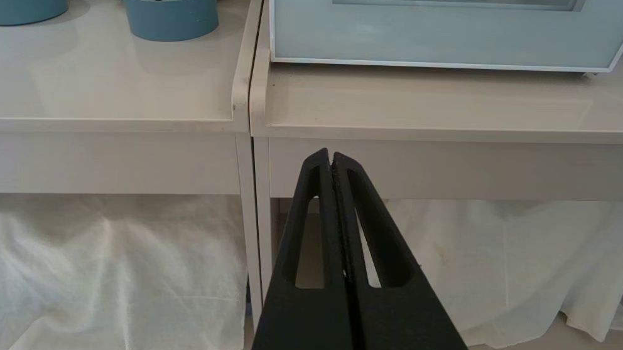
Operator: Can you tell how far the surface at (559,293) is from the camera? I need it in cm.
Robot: The surface at (559,293) sits about 72.4 centimetres away.
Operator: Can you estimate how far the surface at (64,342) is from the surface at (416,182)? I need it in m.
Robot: It comes to 0.668 metres.
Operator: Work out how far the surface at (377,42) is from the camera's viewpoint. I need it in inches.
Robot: 17.4 inches from the camera.
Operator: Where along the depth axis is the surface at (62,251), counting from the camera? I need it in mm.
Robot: 644 millimetres.
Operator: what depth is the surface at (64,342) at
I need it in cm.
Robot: The depth is 69.3 centimetres.
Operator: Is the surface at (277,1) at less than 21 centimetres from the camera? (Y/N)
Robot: N
